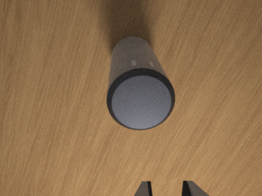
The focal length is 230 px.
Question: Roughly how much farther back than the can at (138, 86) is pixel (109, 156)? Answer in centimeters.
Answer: 19.3

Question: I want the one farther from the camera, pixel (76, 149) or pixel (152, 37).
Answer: pixel (76, 149)

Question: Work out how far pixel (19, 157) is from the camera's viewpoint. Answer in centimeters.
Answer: 35.4

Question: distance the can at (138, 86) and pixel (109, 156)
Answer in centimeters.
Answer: 22.2

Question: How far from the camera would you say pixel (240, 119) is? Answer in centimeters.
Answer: 34.3

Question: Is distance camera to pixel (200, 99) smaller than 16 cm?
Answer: no

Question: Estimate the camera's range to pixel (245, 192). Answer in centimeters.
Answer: 40.9

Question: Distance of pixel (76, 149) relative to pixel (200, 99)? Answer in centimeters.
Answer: 19.8

